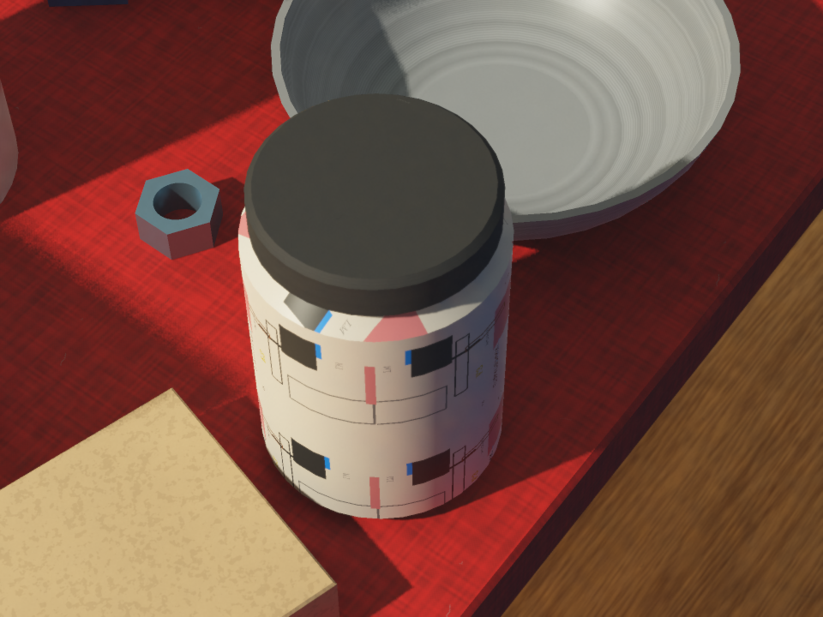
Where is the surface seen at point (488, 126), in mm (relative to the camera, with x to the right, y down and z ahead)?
(27, -65, 630)

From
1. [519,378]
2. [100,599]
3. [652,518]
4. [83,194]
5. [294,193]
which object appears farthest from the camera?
[652,518]

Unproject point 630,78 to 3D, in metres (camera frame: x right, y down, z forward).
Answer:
(0.079, -0.083, 0.636)

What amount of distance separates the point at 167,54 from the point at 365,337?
0.237 metres

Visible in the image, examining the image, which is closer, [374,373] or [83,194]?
[374,373]

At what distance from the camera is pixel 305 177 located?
18.39 inches

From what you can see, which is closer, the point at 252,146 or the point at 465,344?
the point at 465,344

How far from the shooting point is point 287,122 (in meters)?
0.479

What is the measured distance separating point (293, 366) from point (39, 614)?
101mm

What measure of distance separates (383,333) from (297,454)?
7.4cm

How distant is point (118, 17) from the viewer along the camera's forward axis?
67.1cm

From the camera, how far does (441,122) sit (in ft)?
1.571

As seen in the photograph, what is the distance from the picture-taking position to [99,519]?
0.512 m

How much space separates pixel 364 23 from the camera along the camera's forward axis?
64.1cm

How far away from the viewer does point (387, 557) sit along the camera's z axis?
52.8cm

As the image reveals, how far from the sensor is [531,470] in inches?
21.52

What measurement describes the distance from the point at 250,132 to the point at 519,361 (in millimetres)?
137

